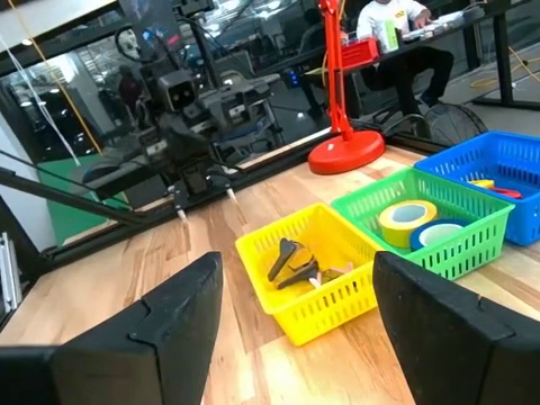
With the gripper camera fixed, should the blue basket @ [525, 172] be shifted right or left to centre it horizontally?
left
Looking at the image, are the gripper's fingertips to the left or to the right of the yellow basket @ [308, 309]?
left
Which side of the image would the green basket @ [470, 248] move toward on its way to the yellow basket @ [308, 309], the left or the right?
left
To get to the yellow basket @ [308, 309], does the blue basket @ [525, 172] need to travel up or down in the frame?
down
